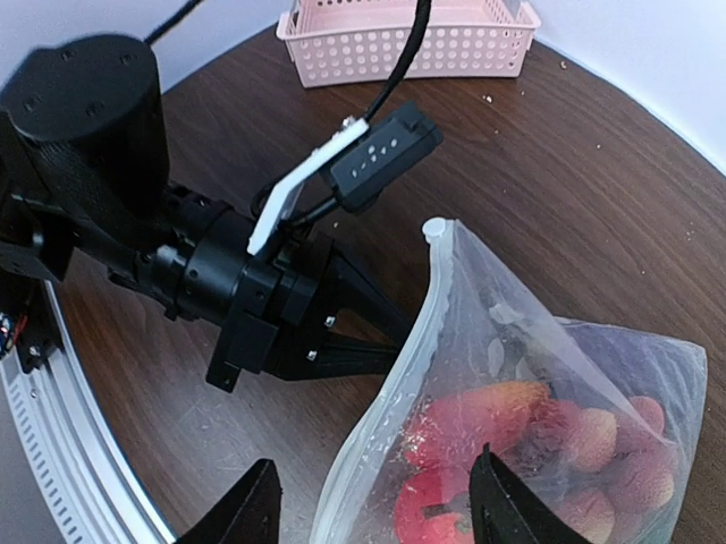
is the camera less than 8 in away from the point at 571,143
No

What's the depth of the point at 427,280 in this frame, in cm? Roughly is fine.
Approx. 32 cm

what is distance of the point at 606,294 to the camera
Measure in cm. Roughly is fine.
Approx. 30 cm

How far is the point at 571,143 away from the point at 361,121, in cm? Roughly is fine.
Approx. 33 cm

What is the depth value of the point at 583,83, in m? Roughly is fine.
Approx. 0.41 m

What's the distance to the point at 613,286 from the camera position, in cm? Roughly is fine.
Approx. 30 cm

